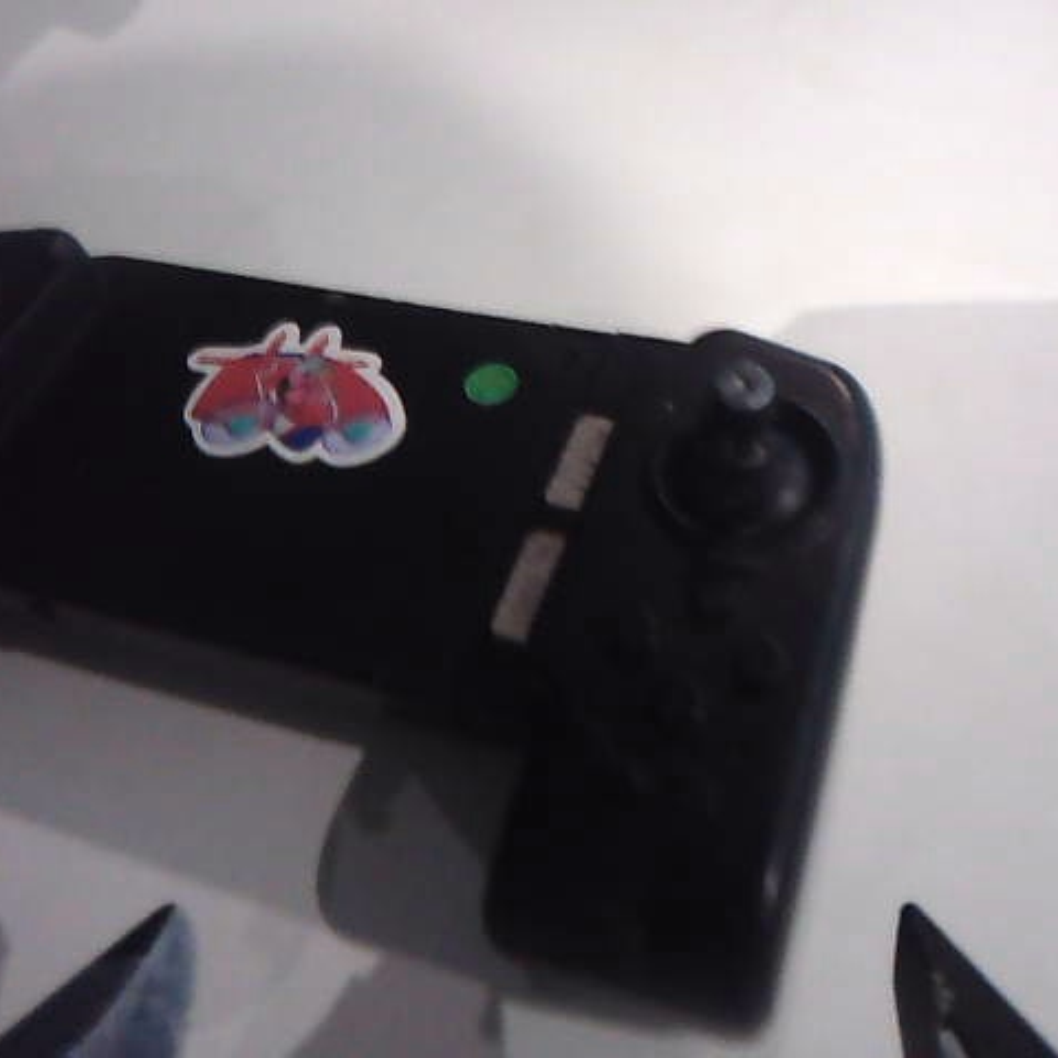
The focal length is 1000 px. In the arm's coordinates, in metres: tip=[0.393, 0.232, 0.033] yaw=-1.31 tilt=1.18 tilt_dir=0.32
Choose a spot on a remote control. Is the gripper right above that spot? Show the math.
Remote control: pixel (583, 545)
Where the gripper would land: (606, 1000)
Gap right in the picture ≈ -0.005 m
Gap up in the picture ≈ 0.063 m
Picture right, in the arm's axes = (cos(yaw), sin(yaw)) = (cos(-1.31), sin(-1.31)) = (0.258, -0.966)
Picture up, in the arm's axes = (-sin(yaw), cos(yaw)) = (0.966, 0.258)
Move = gap right * picture right + gap up * picture up = -0.005 * (0.258, -0.966) + 0.063 * (0.966, 0.258) = (0.060, 0.021) m
Target = tip + move = (0.393, 0.232) + (0.060, 0.021) = (0.453, 0.253) m
Length of the move = sqrt(0.060^2 + 0.021^2) = 0.064 m
Lined up (within 0.02 m)? 0.064 >= 0.02, so no
